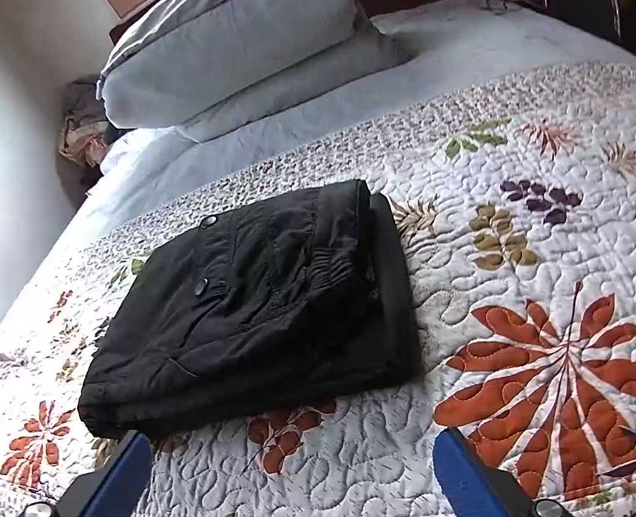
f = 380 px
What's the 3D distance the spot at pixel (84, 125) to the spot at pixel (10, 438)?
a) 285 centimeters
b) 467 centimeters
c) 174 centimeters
c
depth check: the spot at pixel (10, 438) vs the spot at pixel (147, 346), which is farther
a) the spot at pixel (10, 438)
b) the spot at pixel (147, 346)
a
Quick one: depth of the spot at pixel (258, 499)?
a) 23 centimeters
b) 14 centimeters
a
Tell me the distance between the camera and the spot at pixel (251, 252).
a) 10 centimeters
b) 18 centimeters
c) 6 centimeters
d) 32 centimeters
d
